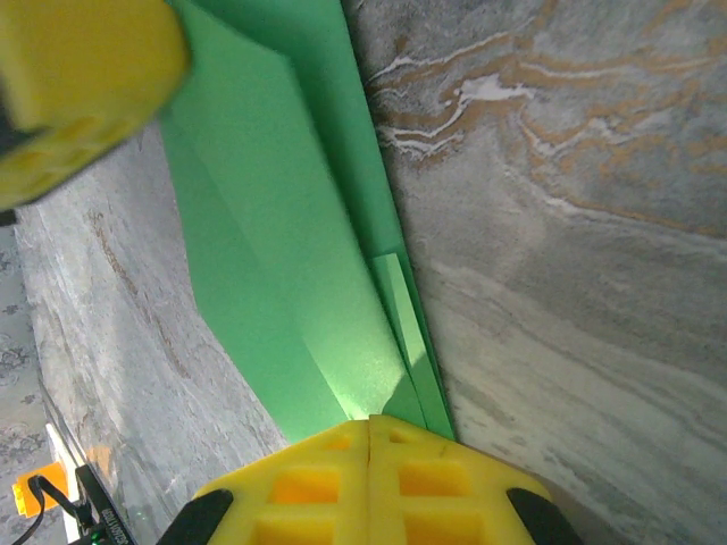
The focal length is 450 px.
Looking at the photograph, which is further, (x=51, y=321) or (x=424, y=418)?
(x=51, y=321)

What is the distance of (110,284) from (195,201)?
4.95 inches

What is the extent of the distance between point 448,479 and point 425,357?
2.1cm

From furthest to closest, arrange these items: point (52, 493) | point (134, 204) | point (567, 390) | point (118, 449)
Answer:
point (52, 493) > point (118, 449) > point (134, 204) > point (567, 390)

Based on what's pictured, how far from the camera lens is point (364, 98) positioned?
8.0 centimetres

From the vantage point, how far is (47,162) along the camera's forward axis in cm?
10.1

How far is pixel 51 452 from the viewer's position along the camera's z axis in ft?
1.800

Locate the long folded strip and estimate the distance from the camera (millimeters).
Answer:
[284,261], 107 millimeters

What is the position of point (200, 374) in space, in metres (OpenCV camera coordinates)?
(-0.061, 0.037, 0.163)

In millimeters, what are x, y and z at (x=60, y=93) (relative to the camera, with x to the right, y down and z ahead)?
(-57, -34, 83)

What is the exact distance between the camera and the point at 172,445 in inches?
7.99

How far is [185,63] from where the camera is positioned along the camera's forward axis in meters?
0.102

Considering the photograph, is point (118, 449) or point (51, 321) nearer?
point (118, 449)

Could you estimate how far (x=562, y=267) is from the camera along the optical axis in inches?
2.43

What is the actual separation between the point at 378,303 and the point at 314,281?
0.065 ft

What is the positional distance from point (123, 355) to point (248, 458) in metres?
0.130

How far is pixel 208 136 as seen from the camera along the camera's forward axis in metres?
0.118

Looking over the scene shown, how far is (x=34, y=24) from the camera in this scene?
0.079 m
